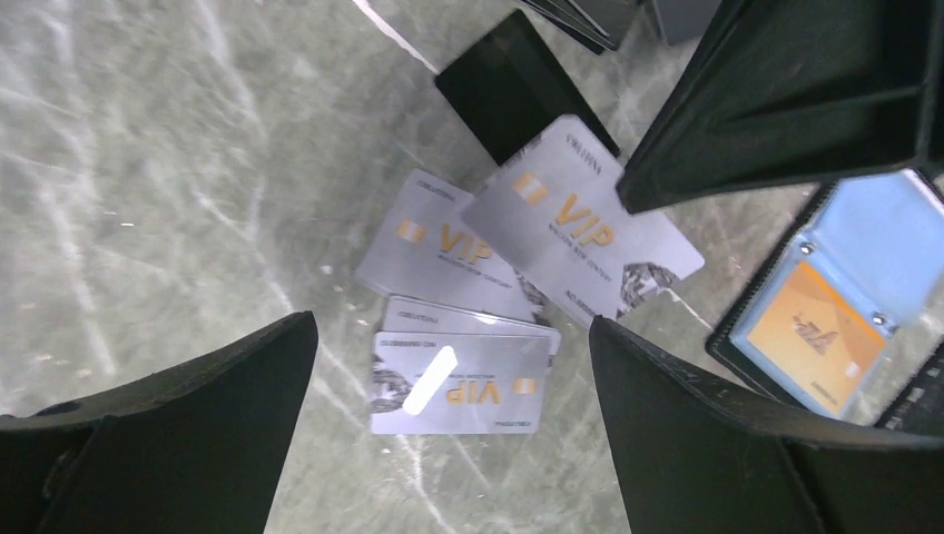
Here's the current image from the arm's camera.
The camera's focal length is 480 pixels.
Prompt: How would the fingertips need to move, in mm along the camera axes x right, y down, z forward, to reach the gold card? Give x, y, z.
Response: (201, 20, 120)

